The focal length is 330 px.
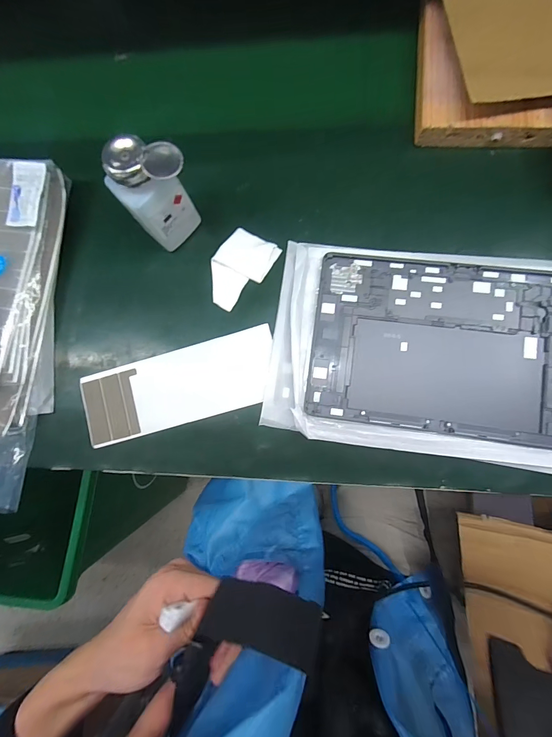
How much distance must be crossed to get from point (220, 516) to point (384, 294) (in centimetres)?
39.3

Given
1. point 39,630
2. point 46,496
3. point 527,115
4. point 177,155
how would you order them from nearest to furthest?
point 177,155 < point 527,115 < point 46,496 < point 39,630

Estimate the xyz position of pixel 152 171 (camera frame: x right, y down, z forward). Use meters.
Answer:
(-0.102, -0.163, 0.270)

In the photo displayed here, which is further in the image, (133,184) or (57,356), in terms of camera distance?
(57,356)

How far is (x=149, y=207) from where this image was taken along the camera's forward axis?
0.983 ft

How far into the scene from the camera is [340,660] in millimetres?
325

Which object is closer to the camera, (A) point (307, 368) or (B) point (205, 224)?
(A) point (307, 368)

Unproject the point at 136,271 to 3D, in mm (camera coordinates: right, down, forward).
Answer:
(-159, -110, 372)

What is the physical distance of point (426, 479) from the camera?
320 mm

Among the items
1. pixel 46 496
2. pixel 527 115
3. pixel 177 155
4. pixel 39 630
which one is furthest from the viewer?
pixel 39 630

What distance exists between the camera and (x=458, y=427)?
1.016 ft

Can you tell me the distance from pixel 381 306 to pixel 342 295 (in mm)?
40

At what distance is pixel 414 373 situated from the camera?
12.67 inches

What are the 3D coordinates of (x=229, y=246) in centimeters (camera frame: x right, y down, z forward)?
(-5.1, -13.5, 36.0)

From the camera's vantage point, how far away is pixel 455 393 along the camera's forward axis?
0.318m

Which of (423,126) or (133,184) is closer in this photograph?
(133,184)

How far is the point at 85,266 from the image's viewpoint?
0.376m

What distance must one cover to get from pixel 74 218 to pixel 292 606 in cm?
43.2

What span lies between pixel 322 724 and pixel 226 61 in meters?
0.707

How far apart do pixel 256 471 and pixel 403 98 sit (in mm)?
452

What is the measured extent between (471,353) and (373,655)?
31.5 centimetres

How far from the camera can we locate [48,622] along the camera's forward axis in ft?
3.433

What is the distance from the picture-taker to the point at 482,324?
0.318 m
